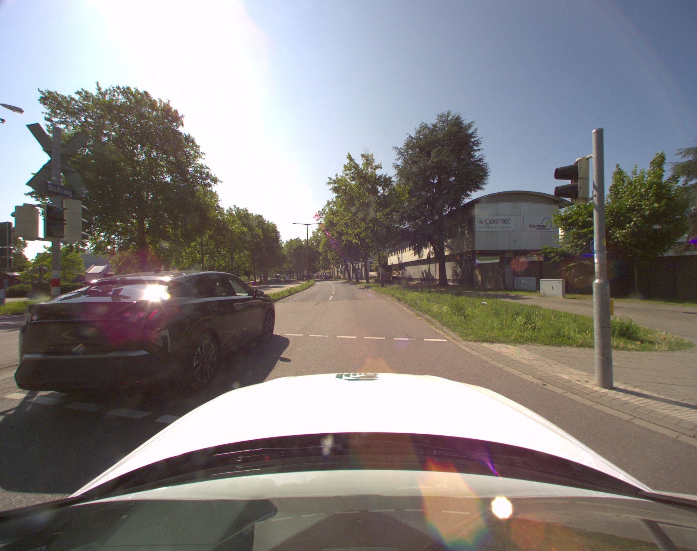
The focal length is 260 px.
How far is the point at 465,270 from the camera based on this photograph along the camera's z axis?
29.3 metres

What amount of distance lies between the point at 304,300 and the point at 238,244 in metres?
27.0

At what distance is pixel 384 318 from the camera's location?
8.73 meters

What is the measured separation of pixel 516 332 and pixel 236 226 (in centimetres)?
3951

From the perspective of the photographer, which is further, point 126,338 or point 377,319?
point 377,319

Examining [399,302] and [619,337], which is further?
[399,302]

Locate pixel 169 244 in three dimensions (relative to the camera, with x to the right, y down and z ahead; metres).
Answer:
(-21.23, -3.39, 30.16)

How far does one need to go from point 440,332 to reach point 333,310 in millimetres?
5555

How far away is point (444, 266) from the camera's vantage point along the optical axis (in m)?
28.9

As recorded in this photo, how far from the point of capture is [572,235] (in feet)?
49.2

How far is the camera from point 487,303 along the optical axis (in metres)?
11.4

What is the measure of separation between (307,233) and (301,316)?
40149 millimetres

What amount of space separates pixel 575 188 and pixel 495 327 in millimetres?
3537

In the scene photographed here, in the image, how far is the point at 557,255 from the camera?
16679 mm

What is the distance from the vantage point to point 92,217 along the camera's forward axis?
18740 millimetres

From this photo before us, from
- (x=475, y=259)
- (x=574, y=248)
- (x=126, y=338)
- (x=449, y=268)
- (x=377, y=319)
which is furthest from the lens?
(x=449, y=268)

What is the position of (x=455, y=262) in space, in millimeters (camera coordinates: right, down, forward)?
(12420, -1428, 31805)

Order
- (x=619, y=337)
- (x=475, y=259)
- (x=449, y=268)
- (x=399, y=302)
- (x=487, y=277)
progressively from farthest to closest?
1. (x=449, y=268)
2. (x=475, y=259)
3. (x=487, y=277)
4. (x=399, y=302)
5. (x=619, y=337)

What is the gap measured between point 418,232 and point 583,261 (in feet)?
42.7

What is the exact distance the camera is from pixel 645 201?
13.0m

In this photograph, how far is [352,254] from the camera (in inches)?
1824

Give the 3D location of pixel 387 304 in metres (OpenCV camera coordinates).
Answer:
(1.61, 1.44, 12.43)

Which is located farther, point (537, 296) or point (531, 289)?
point (531, 289)
